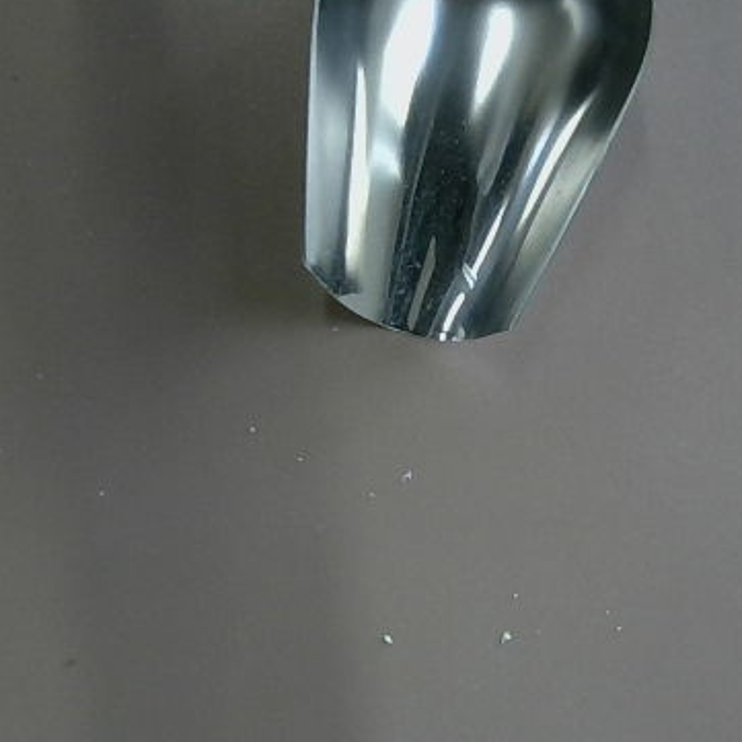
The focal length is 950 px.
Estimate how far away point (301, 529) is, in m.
0.317
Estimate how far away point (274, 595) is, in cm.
31.8
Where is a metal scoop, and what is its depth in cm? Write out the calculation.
Position in the image: (484, 19)
Edges: (312, 92), (621, 112)
Apparent size = √((621 - 312)² + (112 - 92)²) = 310 px
Real size ≈ 9.2 cm
Distance from the camera = focal length × real size / apparent size = 950 × 9.2 / 310 = 28.2 cm
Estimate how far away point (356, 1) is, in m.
0.277
